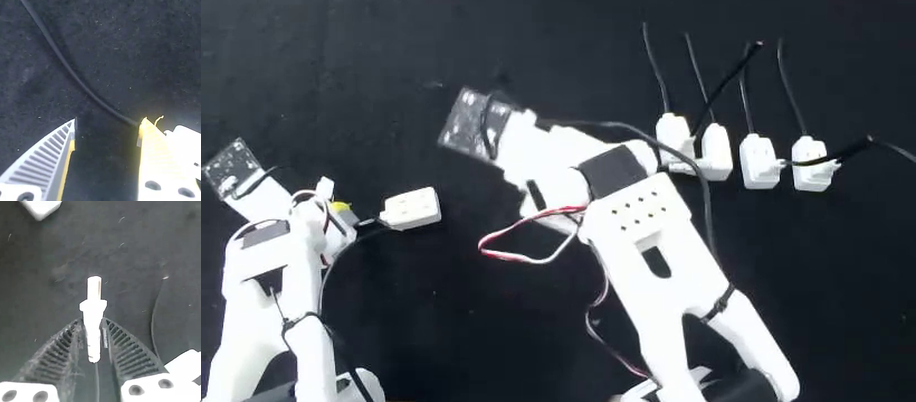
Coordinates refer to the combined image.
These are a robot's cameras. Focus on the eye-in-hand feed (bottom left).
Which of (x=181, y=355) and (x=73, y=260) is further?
(x=181, y=355)

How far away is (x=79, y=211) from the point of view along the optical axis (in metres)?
0.198

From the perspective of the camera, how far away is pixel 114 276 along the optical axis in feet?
0.710

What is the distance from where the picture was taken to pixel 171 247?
0.232m

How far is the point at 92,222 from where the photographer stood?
203 mm

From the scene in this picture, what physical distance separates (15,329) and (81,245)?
11.0cm

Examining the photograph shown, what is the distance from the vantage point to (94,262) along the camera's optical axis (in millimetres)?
208

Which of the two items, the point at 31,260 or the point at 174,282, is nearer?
the point at 31,260

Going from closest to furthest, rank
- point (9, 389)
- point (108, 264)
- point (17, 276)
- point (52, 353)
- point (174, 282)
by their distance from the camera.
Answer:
point (9, 389) < point (52, 353) < point (17, 276) < point (108, 264) < point (174, 282)

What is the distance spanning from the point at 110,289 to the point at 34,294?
0.081 meters

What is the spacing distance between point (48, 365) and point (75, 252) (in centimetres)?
13.9

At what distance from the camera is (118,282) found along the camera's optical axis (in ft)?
0.717

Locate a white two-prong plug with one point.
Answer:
(93, 311)

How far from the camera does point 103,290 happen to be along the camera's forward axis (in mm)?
215

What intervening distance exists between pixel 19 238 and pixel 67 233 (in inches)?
1.82

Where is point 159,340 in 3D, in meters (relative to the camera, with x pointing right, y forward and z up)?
(0.076, 0.244, -0.050)

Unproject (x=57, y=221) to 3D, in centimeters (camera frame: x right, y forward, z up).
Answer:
(-4.3, 19.4, 8.1)

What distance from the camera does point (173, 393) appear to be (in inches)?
2.85
